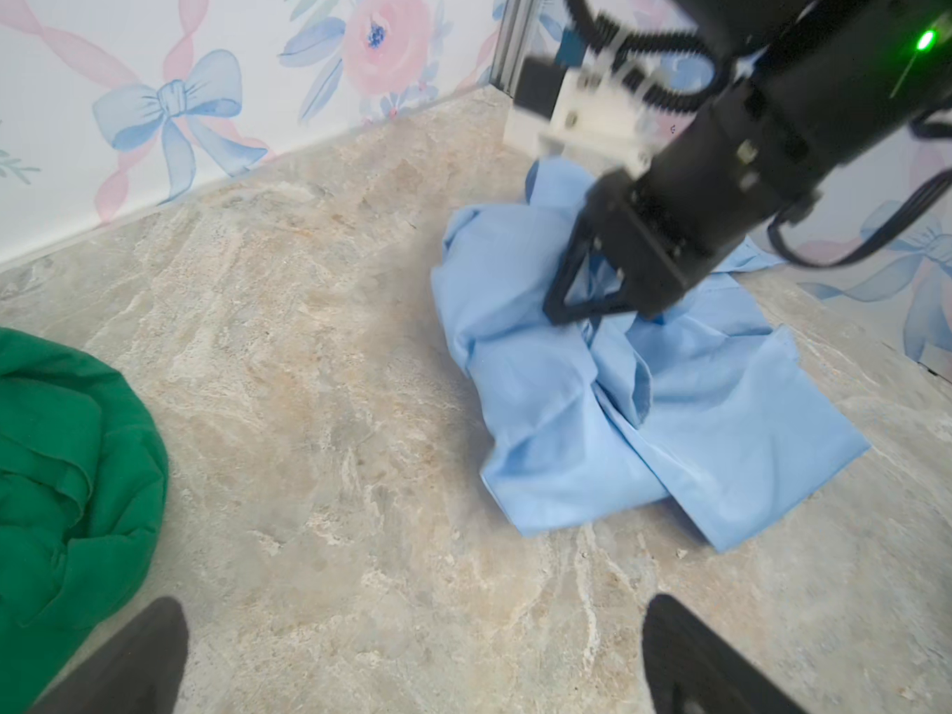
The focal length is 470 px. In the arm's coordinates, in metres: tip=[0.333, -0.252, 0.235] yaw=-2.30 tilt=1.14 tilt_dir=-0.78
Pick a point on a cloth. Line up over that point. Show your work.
Cloth: at (633, 411)
Spot straight below the gripper: (370, 703)
Offset right in the picture ~ 0.171 m
Offset up in the picture ~ 0.148 m
Picture right, in the arm's axes = (cos(yaw), sin(yaw)) = (cos(-2.30), sin(-2.30)) = (-0.666, -0.746)
Picture up, in the arm's axes = (-sin(yaw), cos(yaw)) = (0.746, -0.666)
Move = offset right * picture right + offset up * picture up = 0.171 * (-0.666, -0.746) + 0.148 * (0.746, -0.666) = (-0.003, -0.226) m
Target = tip + move = (0.333, -0.252) + (-0.003, -0.226) = (0.330, -0.478) m
Length of the move = sqrt((-0.003)**2 + (-0.226)**2) = 0.226 m
Lined up to begin with (within 0.02 m)? 0.226 >= 0.02, so no
